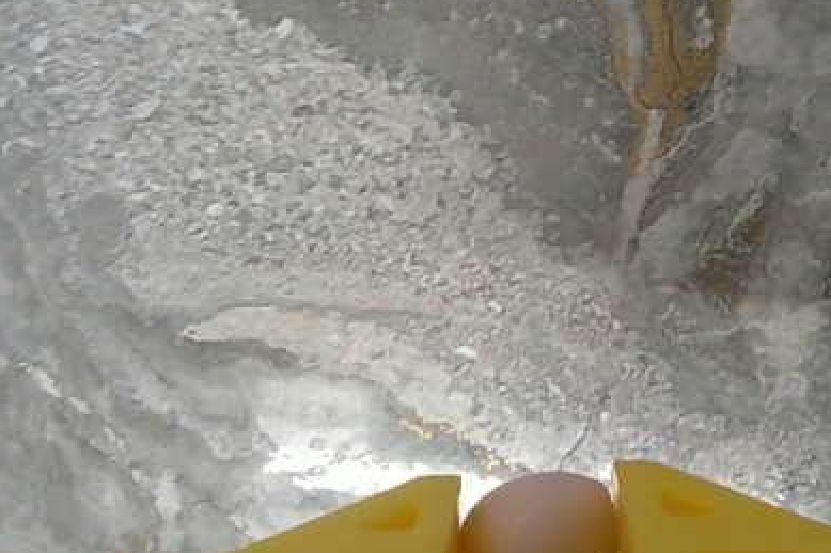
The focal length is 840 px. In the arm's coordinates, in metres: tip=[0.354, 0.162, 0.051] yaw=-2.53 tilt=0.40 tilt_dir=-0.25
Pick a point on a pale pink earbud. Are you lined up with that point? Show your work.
Pale pink earbud: pixel (537, 539)
Where the gripper would land: (537, 508)
Offset right in the picture ~ 0.003 m
Offset up in the picture ~ 0.002 m
Picture right, in the arm's axes = (cos(yaw), sin(yaw)) = (cos(-2.53), sin(-2.53)) = (-0.819, -0.574)
Picture up, in the arm's axes = (-sin(yaw), cos(yaw)) = (0.574, -0.819)
Move = offset right * picture right + offset up * picture up = 0.003 * (-0.819, -0.574) + 0.002 * (0.574, -0.819) = (-0.001, -0.003) m
Goal = tip + move = (0.354, 0.162) + (-0.001, -0.003) = (0.353, 0.159) m
Length of the move = sqrt((-0.001)**2 + (-0.003)**2) = 0.003 m
Lined up (within 0.02 m)? 0.003 < 0.02, so yes
